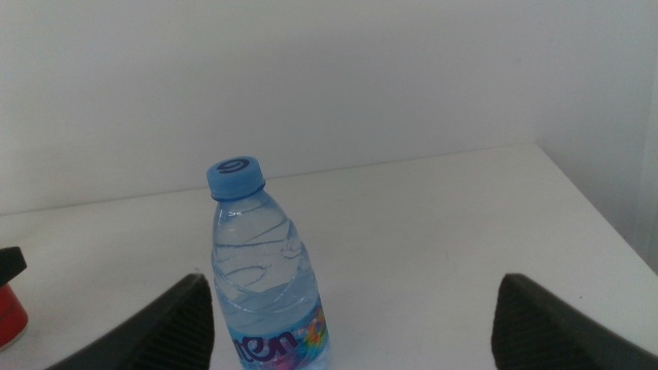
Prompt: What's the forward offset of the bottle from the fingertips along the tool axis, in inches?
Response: 5.6

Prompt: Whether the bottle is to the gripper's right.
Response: no

